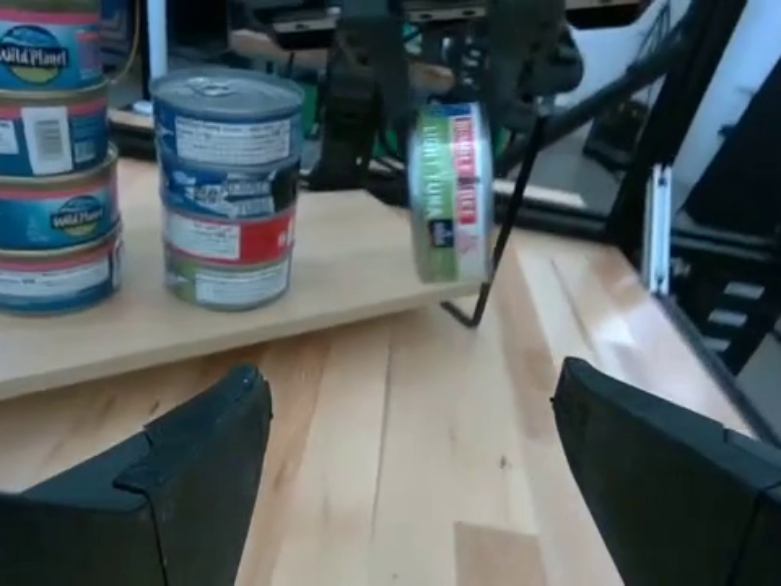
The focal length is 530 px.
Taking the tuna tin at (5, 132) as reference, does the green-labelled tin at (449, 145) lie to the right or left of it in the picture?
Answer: right
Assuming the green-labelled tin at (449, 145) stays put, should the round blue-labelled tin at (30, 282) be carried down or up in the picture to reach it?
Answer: up
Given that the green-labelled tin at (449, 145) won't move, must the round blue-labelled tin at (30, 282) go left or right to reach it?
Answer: right
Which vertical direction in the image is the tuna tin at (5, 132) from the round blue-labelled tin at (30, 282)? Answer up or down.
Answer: up
